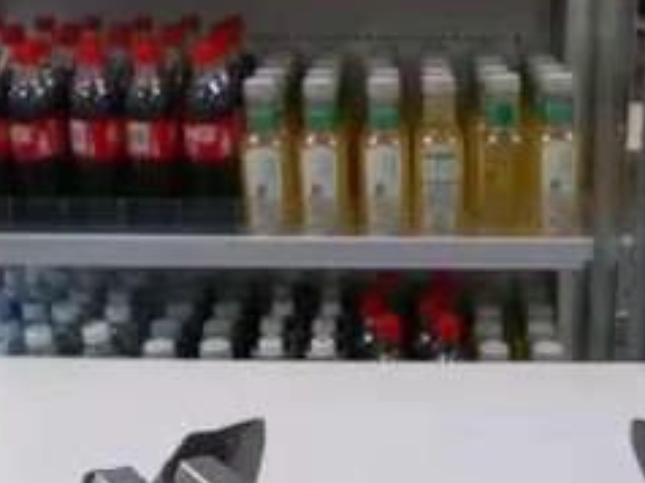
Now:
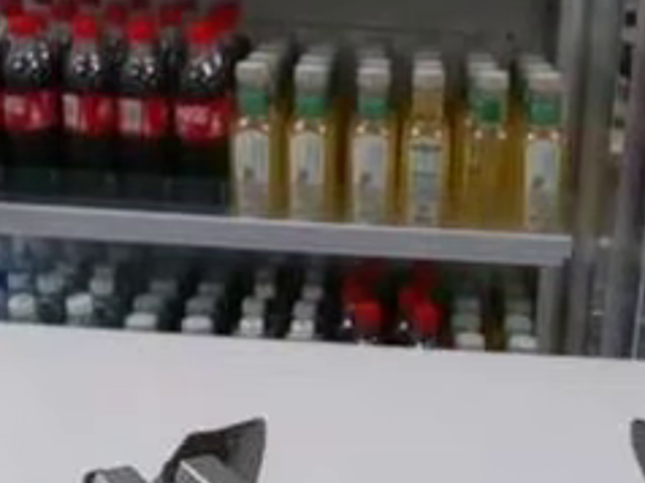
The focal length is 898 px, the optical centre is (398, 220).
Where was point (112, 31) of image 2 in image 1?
[116, 54]
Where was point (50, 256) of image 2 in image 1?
[64, 285]
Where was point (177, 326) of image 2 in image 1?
[195, 351]
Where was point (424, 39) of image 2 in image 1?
[430, 45]
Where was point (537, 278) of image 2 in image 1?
[558, 282]
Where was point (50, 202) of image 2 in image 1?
[62, 230]
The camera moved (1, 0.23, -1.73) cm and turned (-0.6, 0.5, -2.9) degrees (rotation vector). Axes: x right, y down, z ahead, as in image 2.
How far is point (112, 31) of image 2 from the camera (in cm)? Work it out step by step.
Same point in image 1: (116, 54)
Lens distortion: small
Corrected for the turn = (116, 54) rotated by (0.6, -0.5, 2.9) degrees = (116, 29)
Shift in x = 116 − 112 = 4 px, too small to triangulate
Depth ≈ 113.0 cm
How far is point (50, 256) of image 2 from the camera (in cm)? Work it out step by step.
Same point in image 1: (64, 285)
Lens distortion: small
Corrected for the turn = (64, 285) rotated by (0.6, -0.5, 2.9) degrees = (53, 259)
Shift in x = 53 − 50 = 3 px, too small to triangulate
Depth ≈ 134.1 cm
